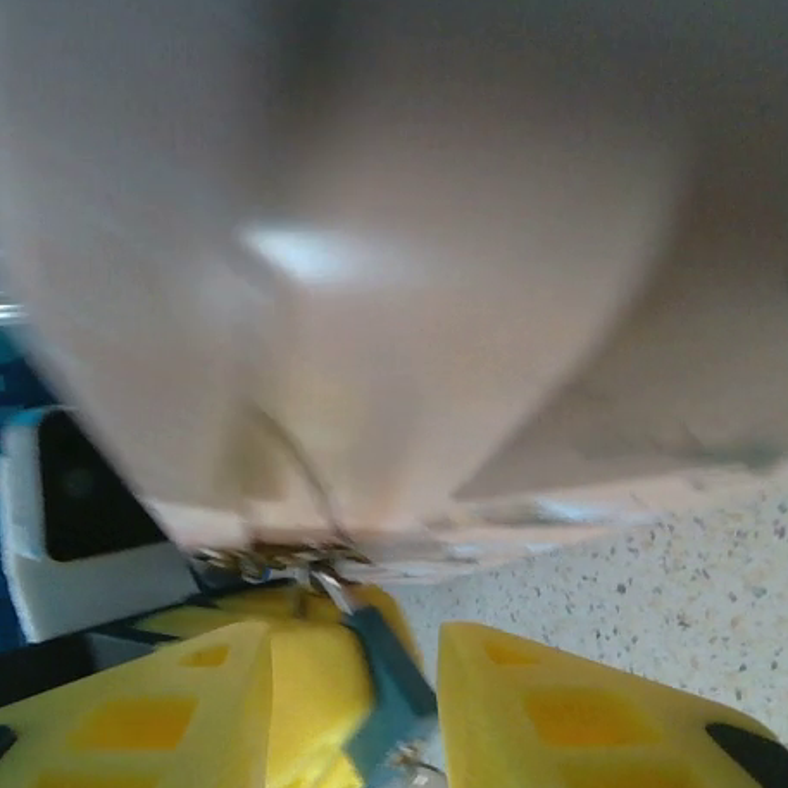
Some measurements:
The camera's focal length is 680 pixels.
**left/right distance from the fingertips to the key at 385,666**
Right 0.2 in.

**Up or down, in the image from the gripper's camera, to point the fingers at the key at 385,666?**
Down.

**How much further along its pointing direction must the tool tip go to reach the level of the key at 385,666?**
0.8 in.

